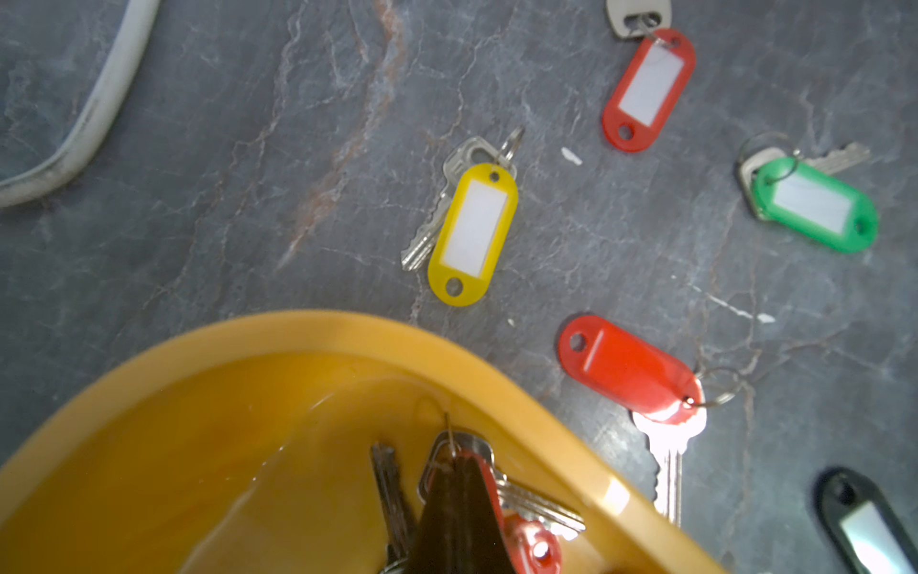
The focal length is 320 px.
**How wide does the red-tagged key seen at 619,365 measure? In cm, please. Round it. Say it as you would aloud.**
Two centimetres.

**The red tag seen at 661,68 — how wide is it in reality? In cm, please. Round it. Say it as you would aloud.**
Two centimetres.

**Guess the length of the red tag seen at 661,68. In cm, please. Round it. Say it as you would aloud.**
Five centimetres.

